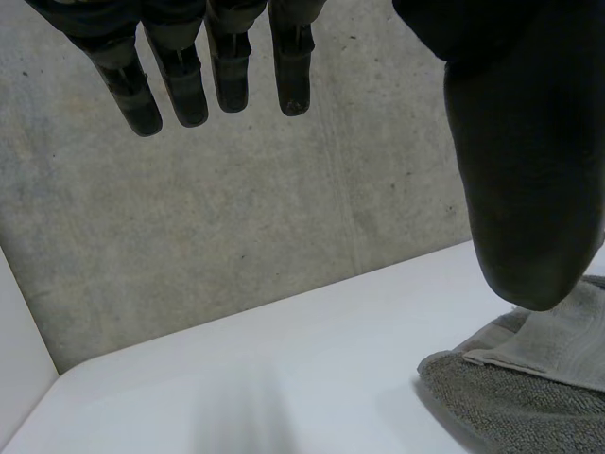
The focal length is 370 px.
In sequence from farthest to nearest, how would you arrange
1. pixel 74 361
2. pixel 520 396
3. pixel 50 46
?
pixel 74 361
pixel 50 46
pixel 520 396

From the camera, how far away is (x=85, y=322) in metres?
0.640

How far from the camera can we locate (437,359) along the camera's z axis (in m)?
0.377

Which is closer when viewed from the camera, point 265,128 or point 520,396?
point 520,396

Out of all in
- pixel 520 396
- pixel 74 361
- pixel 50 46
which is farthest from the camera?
pixel 74 361

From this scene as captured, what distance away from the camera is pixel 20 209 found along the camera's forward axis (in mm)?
586

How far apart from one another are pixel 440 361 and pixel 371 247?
1.200 ft

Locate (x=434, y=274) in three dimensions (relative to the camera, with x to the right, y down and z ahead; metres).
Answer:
(0.230, 0.078, 0.651)

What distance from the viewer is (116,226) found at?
621 mm

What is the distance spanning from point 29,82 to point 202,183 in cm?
29.2

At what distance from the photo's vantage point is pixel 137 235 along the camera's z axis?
631 mm

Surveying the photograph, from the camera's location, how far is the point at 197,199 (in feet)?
2.102

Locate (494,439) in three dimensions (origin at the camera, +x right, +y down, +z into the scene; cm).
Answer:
(14.9, 16.3, 28.6)

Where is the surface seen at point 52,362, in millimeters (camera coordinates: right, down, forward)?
(-422, 223, 618)

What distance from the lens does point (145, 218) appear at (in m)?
0.629

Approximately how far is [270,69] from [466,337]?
50.7cm

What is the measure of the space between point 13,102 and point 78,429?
48.1cm

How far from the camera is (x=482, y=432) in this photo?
0.967ft

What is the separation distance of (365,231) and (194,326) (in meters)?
0.367

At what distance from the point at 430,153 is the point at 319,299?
1.150 feet

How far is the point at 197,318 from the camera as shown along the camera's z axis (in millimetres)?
679

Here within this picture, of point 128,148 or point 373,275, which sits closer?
point 128,148

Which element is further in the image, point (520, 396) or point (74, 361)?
point (74, 361)
